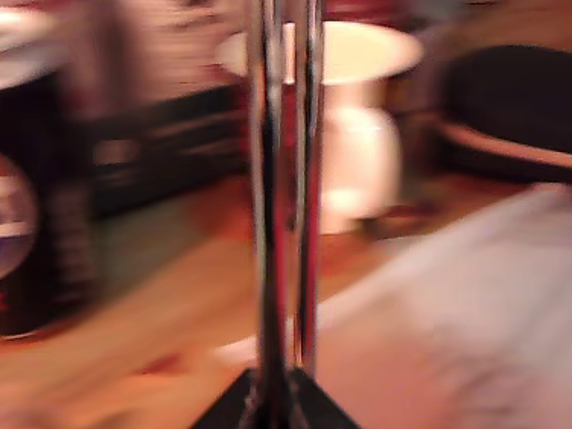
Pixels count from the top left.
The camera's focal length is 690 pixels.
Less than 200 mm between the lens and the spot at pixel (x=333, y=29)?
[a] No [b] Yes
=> [a] No
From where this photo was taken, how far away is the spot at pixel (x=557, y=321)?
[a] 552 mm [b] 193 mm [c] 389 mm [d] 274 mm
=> [d] 274 mm
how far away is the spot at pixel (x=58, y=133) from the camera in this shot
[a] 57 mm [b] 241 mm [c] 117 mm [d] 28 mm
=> [b] 241 mm
